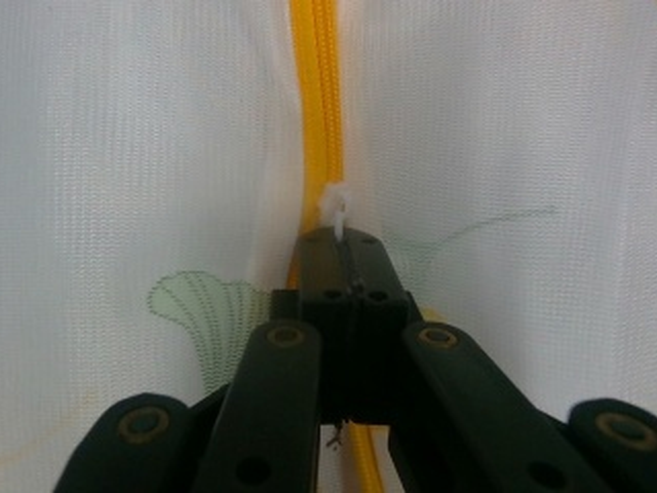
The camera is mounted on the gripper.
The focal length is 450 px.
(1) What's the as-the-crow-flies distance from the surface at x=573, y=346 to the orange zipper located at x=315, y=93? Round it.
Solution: 0.11 m.
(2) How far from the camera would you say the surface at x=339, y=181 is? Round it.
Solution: 0.12 m.
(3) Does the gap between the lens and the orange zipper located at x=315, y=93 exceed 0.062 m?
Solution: Yes.
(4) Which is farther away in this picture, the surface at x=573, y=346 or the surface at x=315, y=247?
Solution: The surface at x=573, y=346.
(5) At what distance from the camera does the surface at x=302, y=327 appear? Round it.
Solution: 0.07 m.
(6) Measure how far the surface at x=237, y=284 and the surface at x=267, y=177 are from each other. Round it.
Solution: 0.03 m.
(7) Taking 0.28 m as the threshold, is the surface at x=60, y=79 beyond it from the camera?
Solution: No.
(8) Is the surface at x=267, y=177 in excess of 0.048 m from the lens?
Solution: Yes.
